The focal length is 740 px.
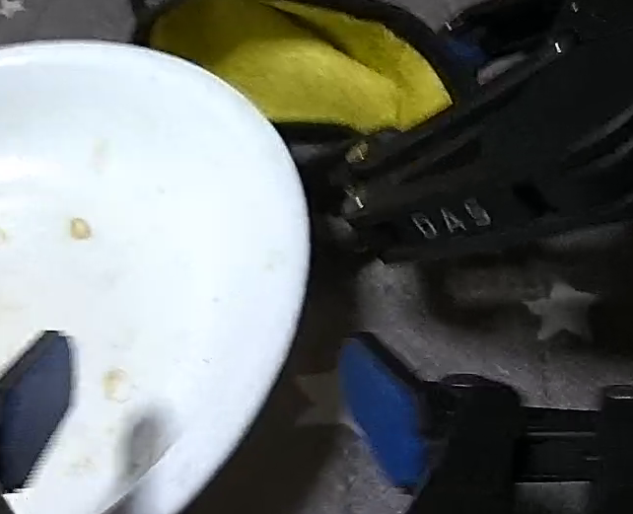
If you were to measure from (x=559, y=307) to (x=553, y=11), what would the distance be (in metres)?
0.083

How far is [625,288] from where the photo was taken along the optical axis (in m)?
0.209

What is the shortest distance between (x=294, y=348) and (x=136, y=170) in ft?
0.279

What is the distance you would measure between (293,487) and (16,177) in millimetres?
158

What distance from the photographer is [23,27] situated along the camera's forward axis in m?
0.360

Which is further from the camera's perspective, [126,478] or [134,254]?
[134,254]

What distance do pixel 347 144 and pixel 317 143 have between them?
0.011m

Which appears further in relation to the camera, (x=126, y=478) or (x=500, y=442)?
(x=126, y=478)

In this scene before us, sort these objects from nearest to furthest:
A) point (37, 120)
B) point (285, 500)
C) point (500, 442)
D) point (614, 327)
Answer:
point (500, 442), point (285, 500), point (614, 327), point (37, 120)

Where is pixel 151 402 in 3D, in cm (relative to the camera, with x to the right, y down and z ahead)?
(-4.3, 3.9, 19.1)

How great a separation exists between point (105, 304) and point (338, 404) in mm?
78

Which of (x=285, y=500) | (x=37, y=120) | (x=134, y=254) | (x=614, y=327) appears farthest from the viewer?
(x=37, y=120)

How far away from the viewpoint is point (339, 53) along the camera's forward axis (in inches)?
8.73

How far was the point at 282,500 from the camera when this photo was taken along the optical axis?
6.83 inches

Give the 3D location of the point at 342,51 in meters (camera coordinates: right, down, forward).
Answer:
(0.009, -0.063, 0.222)

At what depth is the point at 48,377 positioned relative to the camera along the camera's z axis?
120 mm

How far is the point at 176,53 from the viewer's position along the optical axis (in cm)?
24.6

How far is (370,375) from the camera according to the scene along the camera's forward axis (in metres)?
0.128

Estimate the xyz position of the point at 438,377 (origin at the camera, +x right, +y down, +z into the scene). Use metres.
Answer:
(0.033, 0.033, 0.196)

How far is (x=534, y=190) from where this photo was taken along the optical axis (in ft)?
0.447

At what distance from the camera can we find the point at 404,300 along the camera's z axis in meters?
0.215

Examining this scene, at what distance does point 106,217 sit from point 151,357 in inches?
2.49

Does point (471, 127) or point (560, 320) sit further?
point (560, 320)
